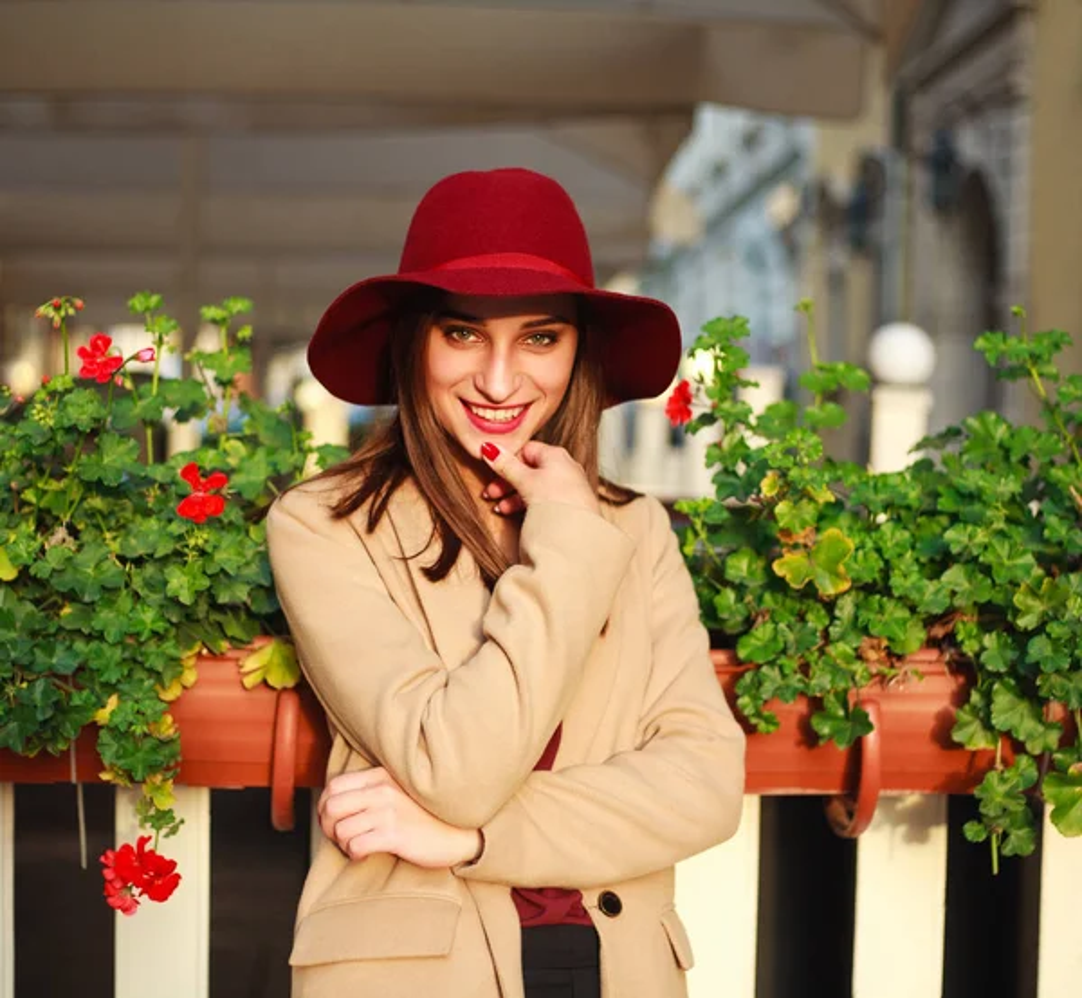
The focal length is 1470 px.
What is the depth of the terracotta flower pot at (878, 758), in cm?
181.3
